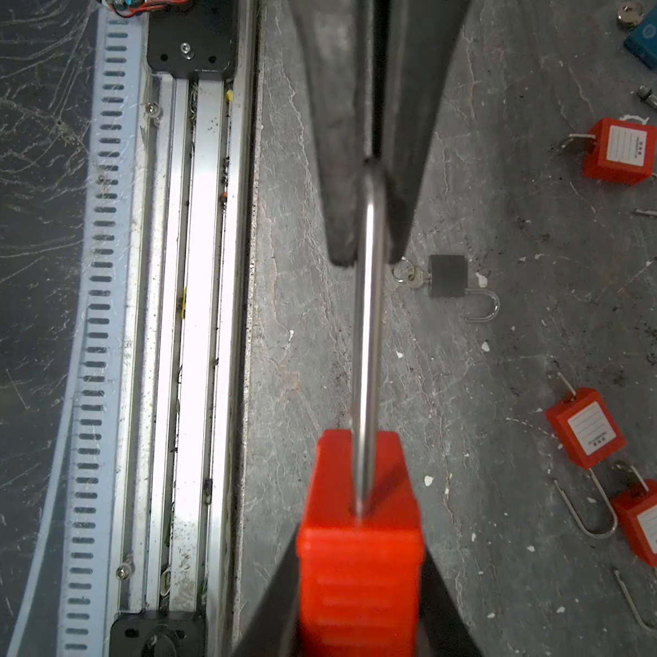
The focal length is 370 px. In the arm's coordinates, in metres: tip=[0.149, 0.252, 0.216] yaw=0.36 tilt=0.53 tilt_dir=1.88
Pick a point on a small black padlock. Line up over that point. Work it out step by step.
Small black padlock: pixel (447, 276)
Going straight down, the gripper lands at: (350, 539)
Offset right in the picture ≈ 0.084 m
Offset up in the picture ≈ 0.103 m
Picture right, in the arm's axes = (cos(yaw), sin(yaw)) = (cos(0.36), sin(0.36)) = (0.936, 0.352)
Picture up, in the arm's axes = (-sin(yaw), cos(yaw)) = (-0.352, 0.936)
Move = offset right × picture right + offset up × picture up = 0.084 × (0.936, 0.352) + 0.103 × (-0.352, 0.936) = (0.042, 0.126) m
Goal = tip + move = (0.149, 0.252) + (0.042, 0.126) = (0.191, 0.378) m
Distance to move = √(0.042² + 0.126²) = 0.133 m
Lined up already (within 0.02 m)? 0.133 ≥ 0.02, so no
